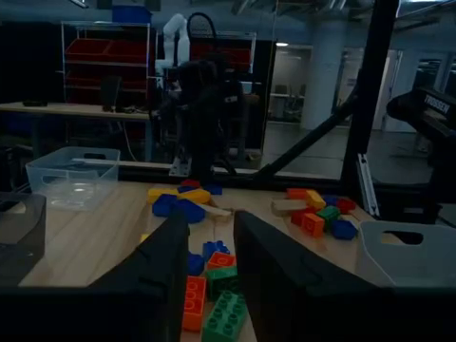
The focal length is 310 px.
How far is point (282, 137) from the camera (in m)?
3.729
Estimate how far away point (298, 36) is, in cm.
391.8
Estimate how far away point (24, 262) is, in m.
0.387
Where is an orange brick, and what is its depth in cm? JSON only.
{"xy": [196, 281], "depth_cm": 36.7}
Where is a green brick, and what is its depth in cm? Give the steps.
Position in the image: (223, 324)
Endpoints: (210, 314), (241, 326)
Size in pixels = sqrt((241 - 210)^2 + (326 - 314)^2) = 33 px
Actual size: about 3.3 cm
Depth = focal length * actual size / size in pixels = 310 * 3.3 / 33 = 31.0 cm
